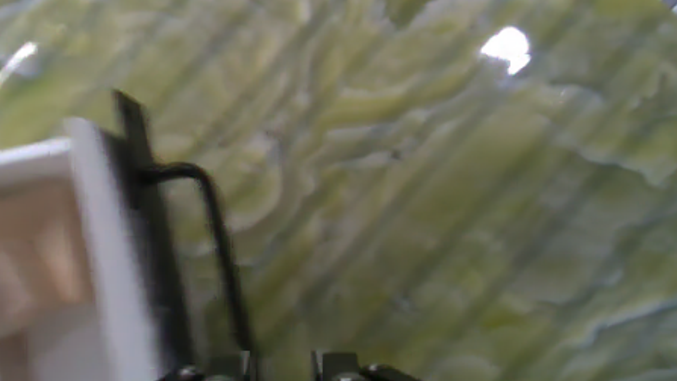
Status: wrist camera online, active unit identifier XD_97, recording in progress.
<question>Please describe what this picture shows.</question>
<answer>The picture is a blurry close view of a glossy, marbled green and white surface, with a pale open compartment bearing a dark front and a black handle at the left and the dark tips of a gripper at the bottom edge.</answer>
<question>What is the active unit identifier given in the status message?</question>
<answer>XD_97</answer>
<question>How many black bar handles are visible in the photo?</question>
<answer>There is one black bar handle visible.</answer>
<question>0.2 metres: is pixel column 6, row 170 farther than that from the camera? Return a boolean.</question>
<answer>True</answer>
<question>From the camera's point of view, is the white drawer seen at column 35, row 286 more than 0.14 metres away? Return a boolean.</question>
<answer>True</answer>
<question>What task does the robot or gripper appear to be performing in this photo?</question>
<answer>It appears to be opening or closing a drawer.</answer>
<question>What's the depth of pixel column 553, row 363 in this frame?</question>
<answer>About 0.429 metres</answer>
